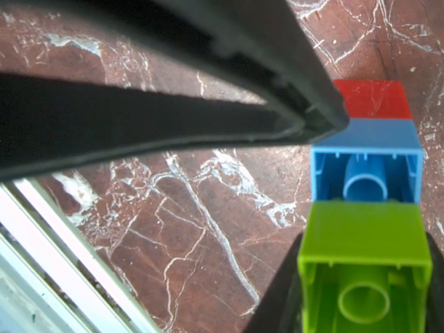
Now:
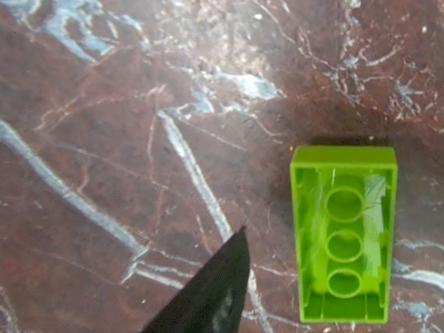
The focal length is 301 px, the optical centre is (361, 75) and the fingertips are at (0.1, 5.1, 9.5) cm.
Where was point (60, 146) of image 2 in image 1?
[246, 252]
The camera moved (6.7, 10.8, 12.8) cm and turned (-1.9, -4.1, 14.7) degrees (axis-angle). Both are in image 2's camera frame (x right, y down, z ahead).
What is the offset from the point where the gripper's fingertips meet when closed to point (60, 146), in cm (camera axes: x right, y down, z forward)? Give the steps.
Same point in image 1: (246, 252)
Lens distortion: small
Without the rotation = (246, 252) rotated by (1.9, 4.1, -14.7) degrees = (317, 255)
Parallax in x = 317 - 60 = 257 px
Pixels from centre = 317 - 361 = -44 px
Depth = (focal length * move right - pixels from centre * move ahead) / parallax = (301 * 6.7 - (-44) * 12.8) / 257 = (2016.7 - (-563.2)) / 257 = 2579.9 / 257 = 10.0 cm
Right of the camera ≈ -10.0 cm
Down from the camera ≈ 2.2 cm
From the fingertips = (right, down, depth) - fingertips = (-10.0, 2.2, 10.0) - (0.1, 5.1, 9.5) = (-10.1, -2.9, 0.5) cm
Between the fingers? no
